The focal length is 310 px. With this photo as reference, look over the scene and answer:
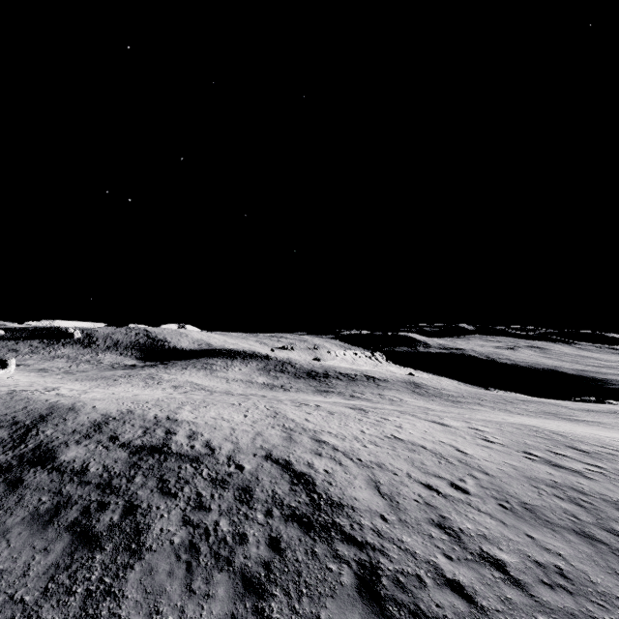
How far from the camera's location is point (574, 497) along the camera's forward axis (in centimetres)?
1062

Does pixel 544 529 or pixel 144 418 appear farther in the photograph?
pixel 144 418

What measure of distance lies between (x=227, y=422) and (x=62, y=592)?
978cm

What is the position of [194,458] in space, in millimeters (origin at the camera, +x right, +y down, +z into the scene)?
(-4230, 5515, 11422)

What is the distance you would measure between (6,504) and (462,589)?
11.7m

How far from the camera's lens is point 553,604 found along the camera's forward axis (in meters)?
6.34

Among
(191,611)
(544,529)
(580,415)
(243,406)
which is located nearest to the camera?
(191,611)

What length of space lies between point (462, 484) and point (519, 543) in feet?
9.52

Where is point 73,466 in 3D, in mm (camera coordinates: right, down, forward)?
(-7969, 5296, 10430)

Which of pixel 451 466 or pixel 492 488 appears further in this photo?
pixel 451 466

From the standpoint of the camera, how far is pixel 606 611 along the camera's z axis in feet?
20.5

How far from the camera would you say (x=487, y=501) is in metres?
9.98

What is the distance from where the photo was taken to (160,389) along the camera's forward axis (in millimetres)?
38562

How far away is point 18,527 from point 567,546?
1396 cm

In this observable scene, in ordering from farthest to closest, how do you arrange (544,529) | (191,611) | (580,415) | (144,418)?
(580,415), (144,418), (544,529), (191,611)

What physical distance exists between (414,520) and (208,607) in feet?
18.5

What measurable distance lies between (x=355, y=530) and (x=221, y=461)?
5332 millimetres

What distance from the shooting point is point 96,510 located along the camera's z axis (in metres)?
8.41

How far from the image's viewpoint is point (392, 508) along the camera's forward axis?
30.3 ft

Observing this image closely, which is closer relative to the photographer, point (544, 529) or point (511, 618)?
point (511, 618)

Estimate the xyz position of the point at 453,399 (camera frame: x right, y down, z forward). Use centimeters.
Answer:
(2390, 1505, 5150)

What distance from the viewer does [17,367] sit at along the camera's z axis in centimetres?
6750

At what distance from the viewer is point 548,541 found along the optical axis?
8.26 m
